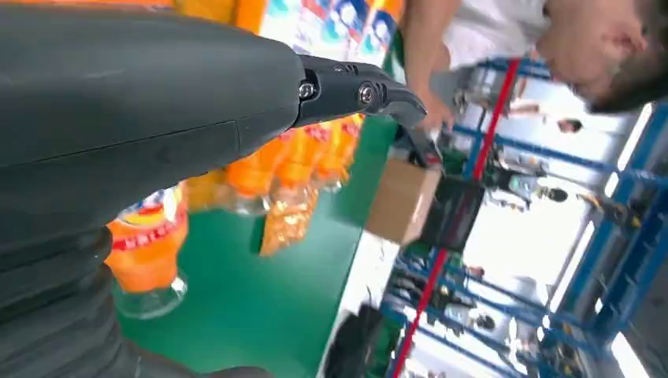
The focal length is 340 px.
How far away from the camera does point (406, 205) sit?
2.680 feet
